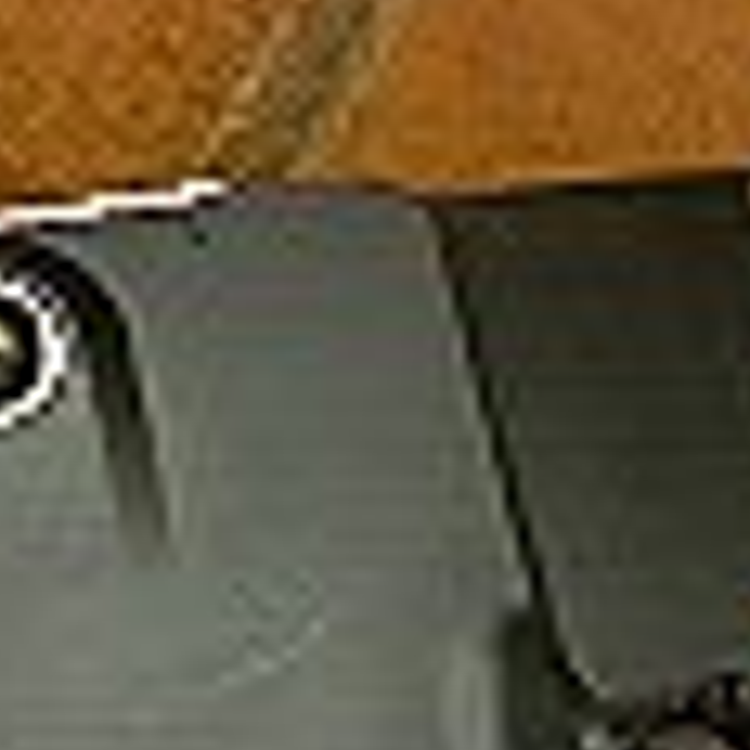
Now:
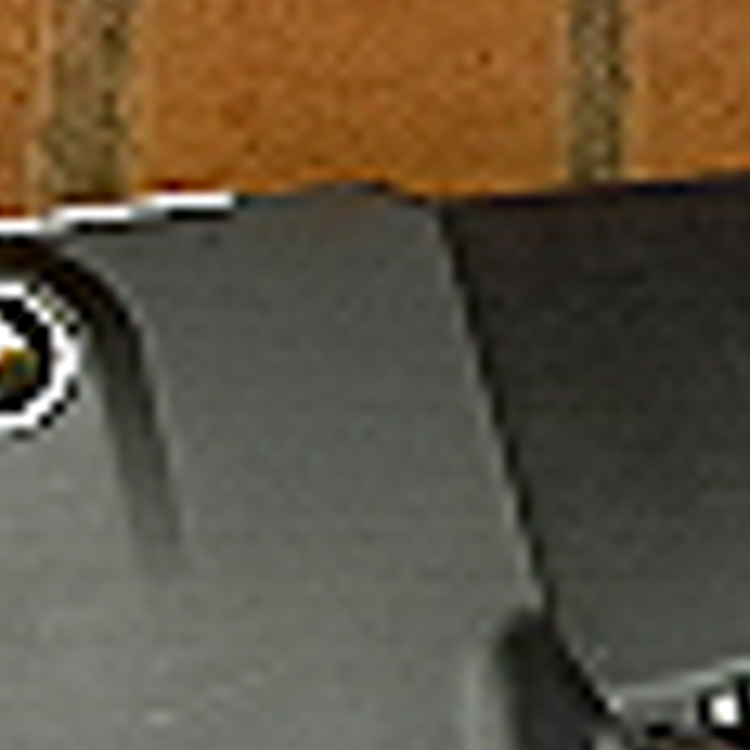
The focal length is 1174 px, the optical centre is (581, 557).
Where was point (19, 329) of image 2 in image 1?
moved
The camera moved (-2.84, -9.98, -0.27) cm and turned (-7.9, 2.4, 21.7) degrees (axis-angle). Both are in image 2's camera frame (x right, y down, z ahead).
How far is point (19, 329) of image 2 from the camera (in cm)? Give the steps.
In image 1: it moved, so can't triangulate
Depth: about 40.8 cm
